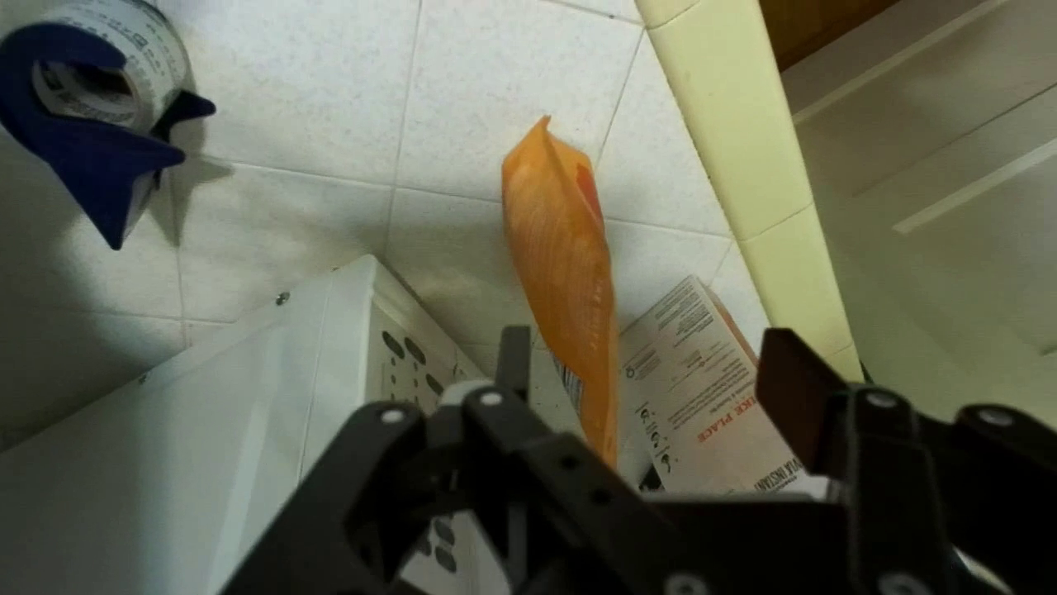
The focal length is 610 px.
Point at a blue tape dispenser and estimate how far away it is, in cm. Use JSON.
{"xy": [100, 141], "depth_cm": 23.7}
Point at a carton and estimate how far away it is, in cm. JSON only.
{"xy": [703, 397], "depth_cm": 35.3}
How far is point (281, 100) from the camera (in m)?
0.29
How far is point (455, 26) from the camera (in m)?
0.28
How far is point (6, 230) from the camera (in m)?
0.31
